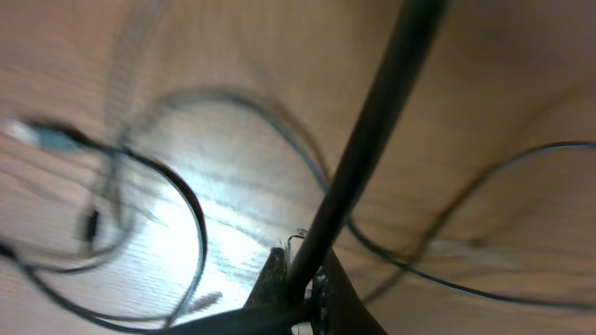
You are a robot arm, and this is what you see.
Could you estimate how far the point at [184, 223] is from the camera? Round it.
23 centimeters or so.
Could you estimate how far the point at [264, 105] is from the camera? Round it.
21 centimeters or so.
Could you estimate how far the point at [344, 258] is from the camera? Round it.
25 centimeters or so.
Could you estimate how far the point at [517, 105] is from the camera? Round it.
21 centimeters or so.
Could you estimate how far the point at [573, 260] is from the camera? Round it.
25 centimeters or so.
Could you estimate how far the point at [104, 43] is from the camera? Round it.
20 centimeters or so.
